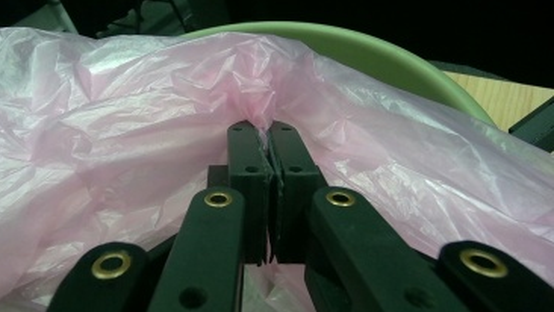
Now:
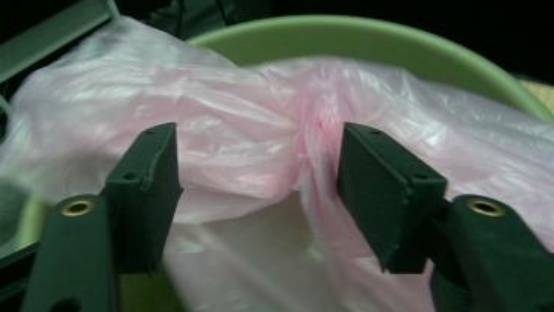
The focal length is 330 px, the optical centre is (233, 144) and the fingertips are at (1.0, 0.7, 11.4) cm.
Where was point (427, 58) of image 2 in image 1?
[369, 57]
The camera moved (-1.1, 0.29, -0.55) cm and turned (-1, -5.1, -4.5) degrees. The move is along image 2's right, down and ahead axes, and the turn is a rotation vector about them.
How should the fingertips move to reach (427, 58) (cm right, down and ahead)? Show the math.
Match in image 1: (369, 57)
Lens distortion: small, but the point shifts too little to triangulate reliably
Estimated depth: about 17.2 cm
Right of the camera = (x - centre x) * depth / focal length = (427 - 233) * 17.2 / 330 = 10.1 cm
Down from the camera = (y - centre y) * depth / focal length = (58 - 144) * 17.2 / 330 = -4.5 cm
From the fingertips = (right, down, depth) - fingertips = (10.1, -4.5, 17.2) - (1.0, 0.7, 11.4) = (9.1, -5.2, 5.8) cm
Between the fingers? no
